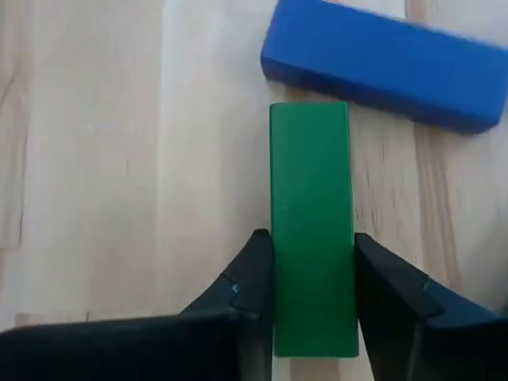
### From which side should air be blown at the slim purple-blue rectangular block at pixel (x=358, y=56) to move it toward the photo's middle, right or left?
right

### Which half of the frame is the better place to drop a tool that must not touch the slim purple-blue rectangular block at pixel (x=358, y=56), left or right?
left

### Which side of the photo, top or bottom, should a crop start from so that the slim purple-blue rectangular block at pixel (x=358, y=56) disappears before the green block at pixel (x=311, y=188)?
top

